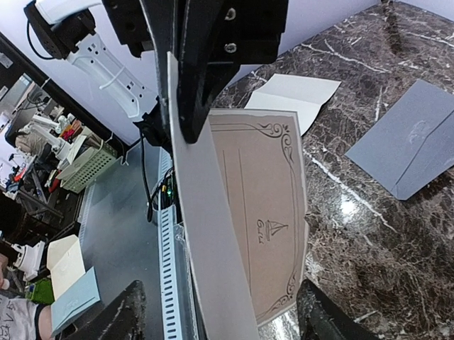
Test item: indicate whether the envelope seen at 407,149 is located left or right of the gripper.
right
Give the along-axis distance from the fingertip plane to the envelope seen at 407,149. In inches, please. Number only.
7.9
